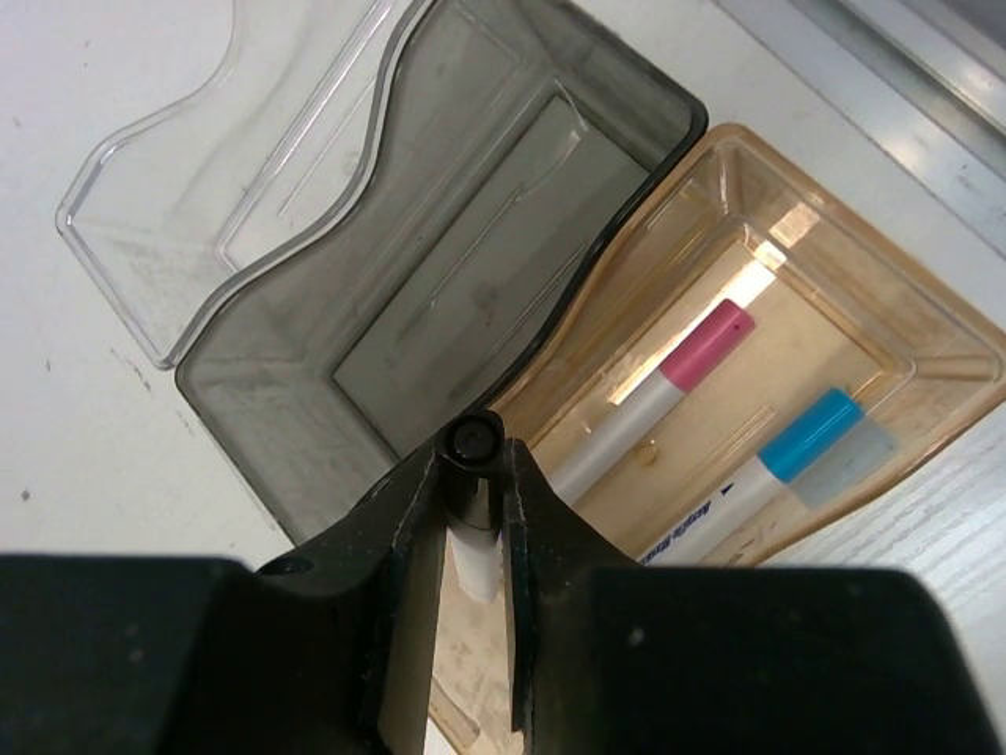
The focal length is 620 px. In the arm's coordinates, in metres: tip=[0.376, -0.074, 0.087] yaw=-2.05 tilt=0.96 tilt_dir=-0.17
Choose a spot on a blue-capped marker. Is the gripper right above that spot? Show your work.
Blue-capped marker: pixel (833, 416)
Where the gripper would land: (567, 435)
Gap right in the picture ≈ 0.082 m
Gap up in the picture ≈ 0.010 m
Picture right, in the arm's axes = (cos(yaw), sin(yaw)) = (cos(-2.05), sin(-2.05)) = (-0.461, -0.887)
Picture up, in the arm's axes = (-sin(yaw), cos(yaw)) = (0.887, -0.461)
Move = gap right * picture right + gap up * picture up = 0.082 * (-0.461, -0.887) + 0.010 * (0.887, -0.461) = (-0.029, -0.077) m
Target = tip + move = (0.376, -0.074) + (-0.029, -0.077) = (0.347, -0.151) m
Length of the move = sqrt((-0.029)^2 + (-0.077)^2) = 0.082 m
Lined up (within 0.02 m)? 0.082 >= 0.02, so no
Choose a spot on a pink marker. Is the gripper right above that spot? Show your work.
Pink marker: pixel (728, 323)
Where the gripper would land: (567, 435)
Gap right in the picture ≈ 0.054 m
Gap up in the picture ≈ 0.037 m
Picture right, in the arm's axes = (cos(yaw), sin(yaw)) = (cos(-2.05), sin(-2.05)) = (-0.461, -0.887)
Picture up, in the arm's axes = (-sin(yaw), cos(yaw)) = (0.887, -0.461)
Move = gap right * picture right + gap up * picture up = 0.054 * (-0.461, -0.887) + 0.037 * (0.887, -0.461) = (0.008, -0.065) m
Target = tip + move = (0.376, -0.074) + (0.008, -0.065) = (0.384, -0.139) m
Length of the move = sqrt(0.008^2 + (-0.065)^2) = 0.065 m
Lined up (within 0.02 m)? 0.065 >= 0.02, so no
